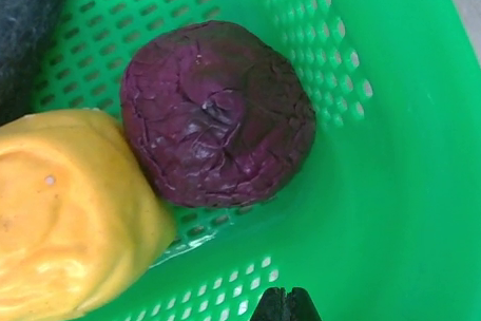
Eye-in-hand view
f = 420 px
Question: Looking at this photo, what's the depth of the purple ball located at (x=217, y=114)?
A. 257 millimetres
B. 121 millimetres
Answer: B

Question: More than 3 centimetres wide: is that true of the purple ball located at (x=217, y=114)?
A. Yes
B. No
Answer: A

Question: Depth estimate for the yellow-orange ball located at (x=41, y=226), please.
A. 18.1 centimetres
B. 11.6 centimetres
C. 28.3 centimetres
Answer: B

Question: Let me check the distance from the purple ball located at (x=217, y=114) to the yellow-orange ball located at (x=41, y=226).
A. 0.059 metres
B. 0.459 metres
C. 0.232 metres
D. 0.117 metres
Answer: A

